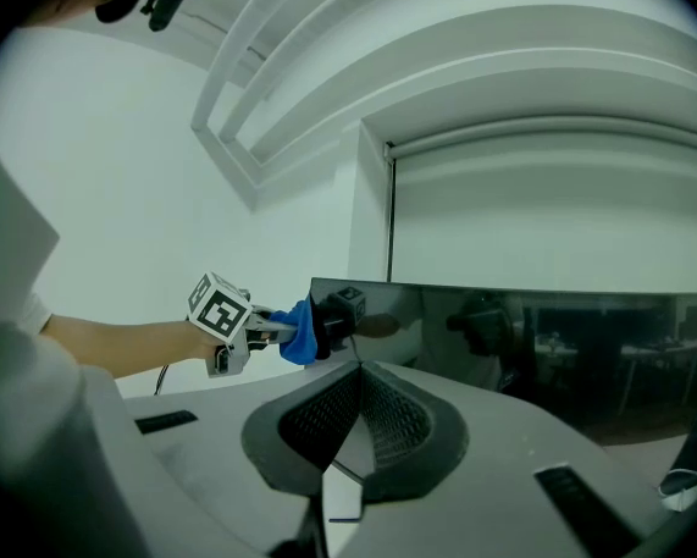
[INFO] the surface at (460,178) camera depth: 0.521 metres
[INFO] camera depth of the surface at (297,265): 0.745 metres
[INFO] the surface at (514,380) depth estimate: 0.132 metres
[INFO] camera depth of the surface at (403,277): 0.647 metres
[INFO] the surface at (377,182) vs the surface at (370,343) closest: The surface at (370,343)
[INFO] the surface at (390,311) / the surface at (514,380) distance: 0.165 metres
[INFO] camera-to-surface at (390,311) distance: 0.240 metres
